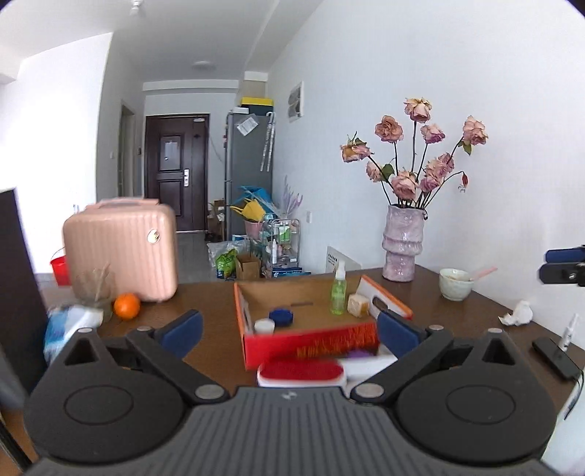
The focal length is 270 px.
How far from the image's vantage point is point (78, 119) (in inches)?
75.60

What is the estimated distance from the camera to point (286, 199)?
2744 mm

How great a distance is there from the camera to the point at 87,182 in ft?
7.014

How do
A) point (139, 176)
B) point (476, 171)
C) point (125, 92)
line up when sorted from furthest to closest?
point (139, 176)
point (125, 92)
point (476, 171)

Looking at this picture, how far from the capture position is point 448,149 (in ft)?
2.704

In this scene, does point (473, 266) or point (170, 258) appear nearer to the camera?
point (170, 258)

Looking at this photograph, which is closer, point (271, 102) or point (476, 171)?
point (476, 171)

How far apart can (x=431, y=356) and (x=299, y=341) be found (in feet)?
1.259

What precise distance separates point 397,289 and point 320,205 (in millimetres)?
1285

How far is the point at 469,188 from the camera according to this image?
2.476ft

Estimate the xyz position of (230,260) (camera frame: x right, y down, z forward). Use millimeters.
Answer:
(-610, 164, 2717)

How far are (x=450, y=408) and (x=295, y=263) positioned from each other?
7.882ft

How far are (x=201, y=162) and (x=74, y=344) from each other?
4939 millimetres

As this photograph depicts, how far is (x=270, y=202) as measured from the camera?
9.202 feet

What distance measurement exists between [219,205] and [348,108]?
3163 millimetres

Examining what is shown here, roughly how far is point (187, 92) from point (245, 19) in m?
2.499

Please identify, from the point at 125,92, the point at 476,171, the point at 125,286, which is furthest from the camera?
the point at 125,92

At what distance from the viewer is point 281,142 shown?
2.836 meters

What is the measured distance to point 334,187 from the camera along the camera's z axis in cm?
175.7

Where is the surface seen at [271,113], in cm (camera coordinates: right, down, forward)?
(-24.0, -158.2, 304.0)

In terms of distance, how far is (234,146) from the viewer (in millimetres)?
3030

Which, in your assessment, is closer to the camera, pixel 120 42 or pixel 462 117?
pixel 462 117

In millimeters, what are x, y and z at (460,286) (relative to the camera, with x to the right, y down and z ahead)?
(478, 118, 660)
